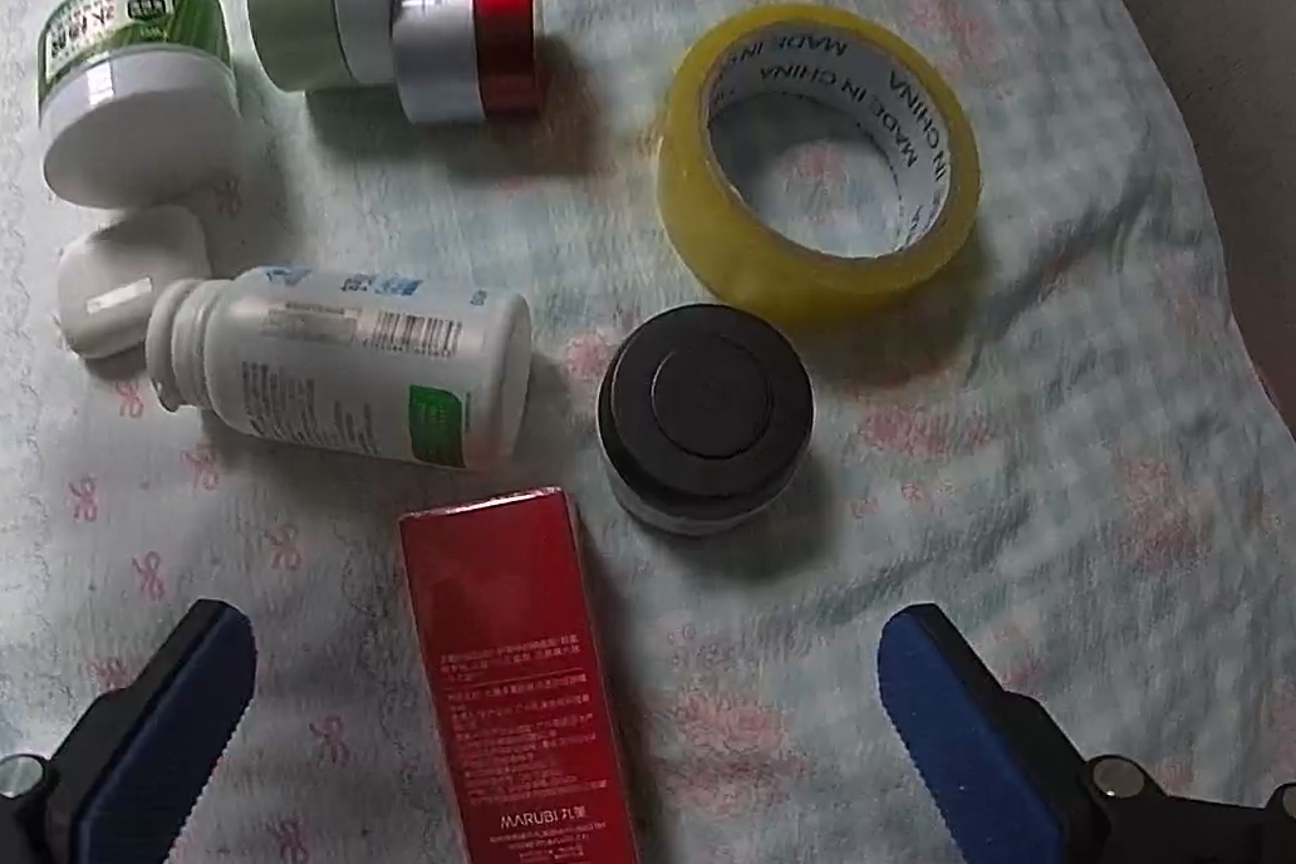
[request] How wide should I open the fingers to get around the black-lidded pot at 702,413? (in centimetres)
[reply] Approximately 5.2 centimetres.
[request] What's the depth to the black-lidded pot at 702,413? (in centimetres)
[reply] Roughly 18.0 centimetres.
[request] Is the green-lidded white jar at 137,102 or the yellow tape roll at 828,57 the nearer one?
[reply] The green-lidded white jar, it seems.
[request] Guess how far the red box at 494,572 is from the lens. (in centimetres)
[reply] I'd say 17.6 centimetres.
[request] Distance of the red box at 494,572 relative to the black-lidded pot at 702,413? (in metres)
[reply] I'd say 0.061 metres.
